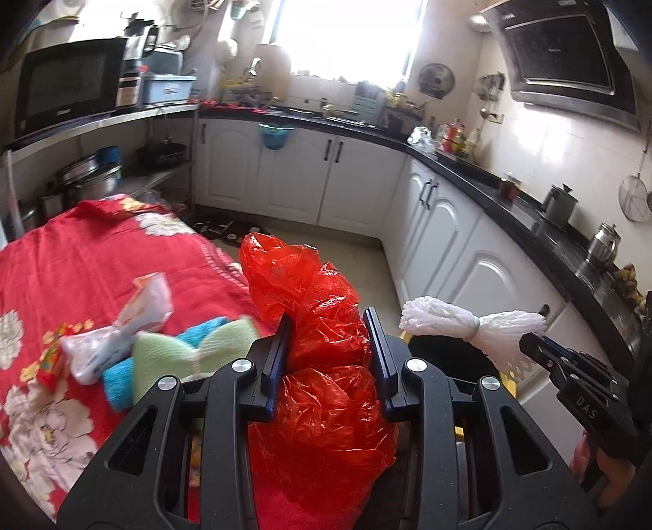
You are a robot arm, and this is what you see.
1. Please tell me the depth of the spot at (x=326, y=54) as seen from the camera. [m] Roughly is fine.
The camera is 1.4 m from the spot at (x=326, y=54).
2. At what distance from the camera does the spot at (x=353, y=71) appear? [m] Roughly is fine.
Its depth is about 1.5 m.
3. Work out which of the spot at (x=274, y=110) and the spot at (x=300, y=265) is closer to the camera.
Looks like the spot at (x=300, y=265).
4. Distance of the spot at (x=124, y=213) from the lens? [m] Roughly is fine.
The depth is 0.4 m.
